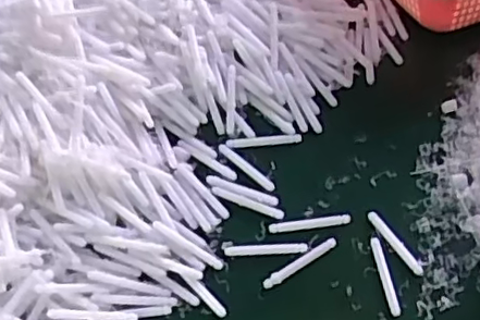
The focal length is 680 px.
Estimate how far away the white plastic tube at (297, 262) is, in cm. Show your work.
Edge pixels: (263, 288), (336, 240)
Real span ≈ 6.3 cm
Apparent span = √((336 − 263)² + (288 − 240)²) = 87 px
Distance = focal length × real span / apparent span = 680 × 6.3 / 87 = 49.2 cm
